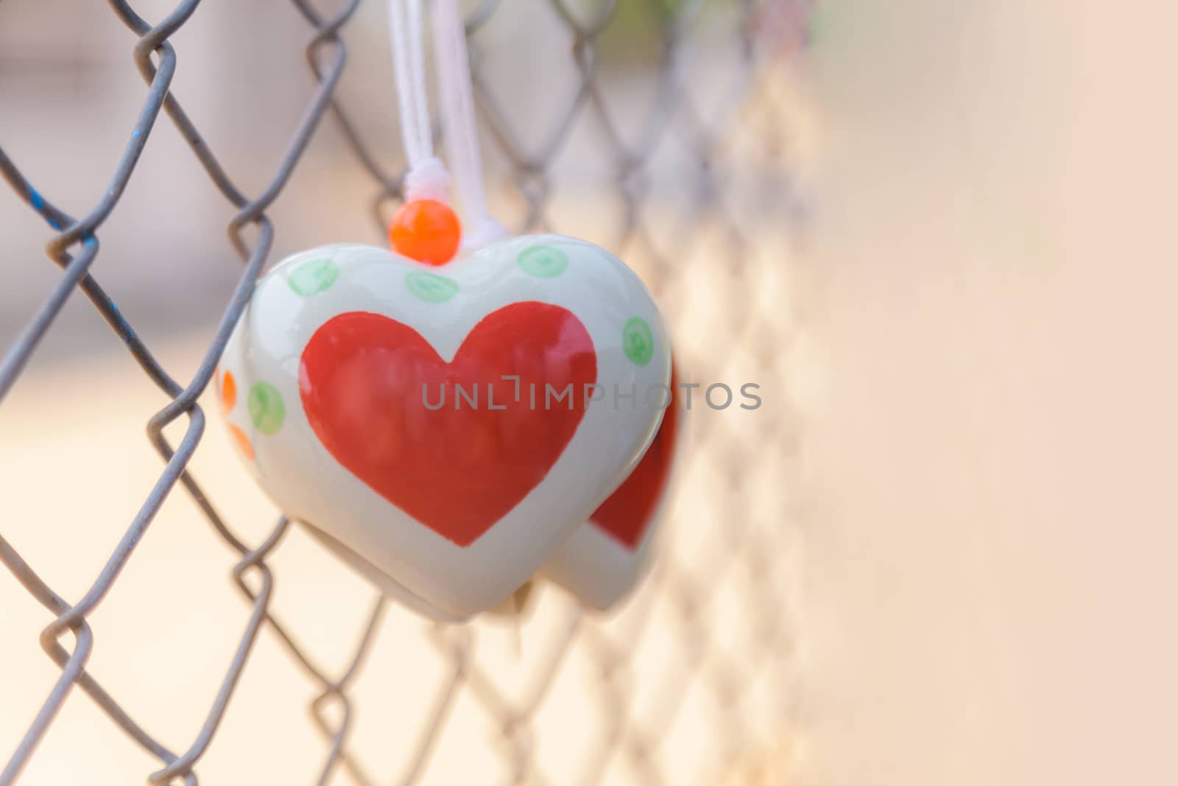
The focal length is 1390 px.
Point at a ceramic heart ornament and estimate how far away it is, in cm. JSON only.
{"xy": [445, 404], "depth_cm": 17.5}
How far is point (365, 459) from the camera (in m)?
0.172
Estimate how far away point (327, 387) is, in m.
0.171
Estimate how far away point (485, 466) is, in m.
0.178
